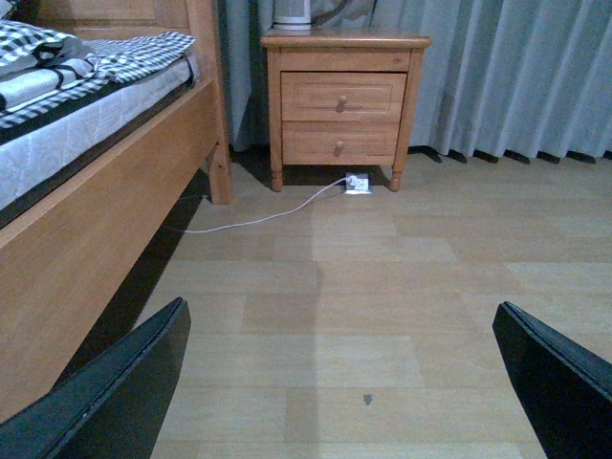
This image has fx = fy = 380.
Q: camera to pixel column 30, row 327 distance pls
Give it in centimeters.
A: approximately 36.8 centimeters
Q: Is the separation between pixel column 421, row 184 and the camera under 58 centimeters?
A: nope
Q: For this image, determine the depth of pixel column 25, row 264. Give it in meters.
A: approximately 0.358 meters
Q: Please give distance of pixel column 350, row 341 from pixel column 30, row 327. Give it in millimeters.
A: approximately 547 millimeters
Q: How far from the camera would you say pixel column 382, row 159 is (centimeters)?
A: approximately 125.8 centimeters
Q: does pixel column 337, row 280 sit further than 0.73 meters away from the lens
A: yep
